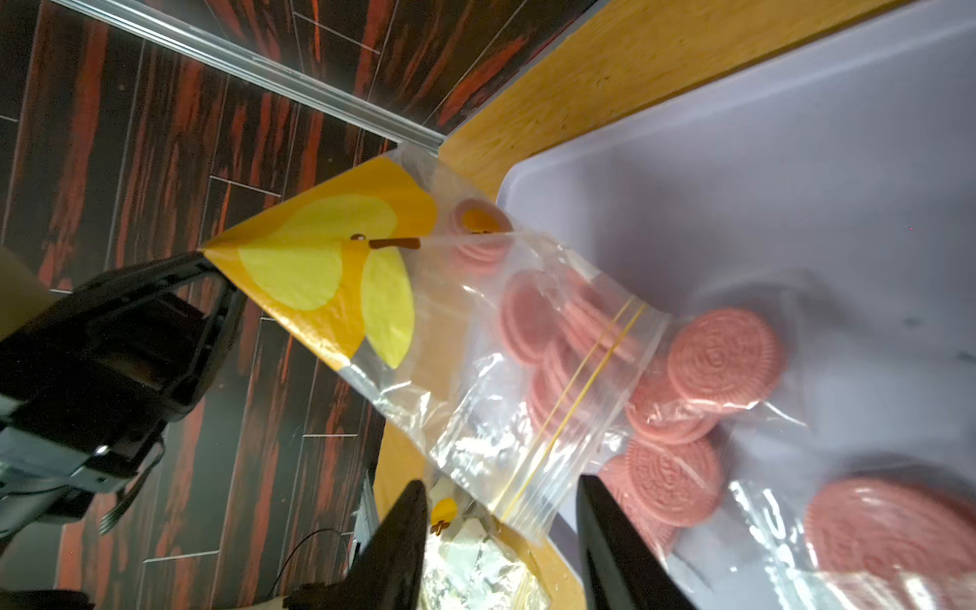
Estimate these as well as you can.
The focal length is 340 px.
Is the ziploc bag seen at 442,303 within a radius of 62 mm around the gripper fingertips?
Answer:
no
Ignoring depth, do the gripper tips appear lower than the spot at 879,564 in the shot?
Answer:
no
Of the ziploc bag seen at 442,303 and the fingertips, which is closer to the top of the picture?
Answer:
the ziploc bag seen at 442,303
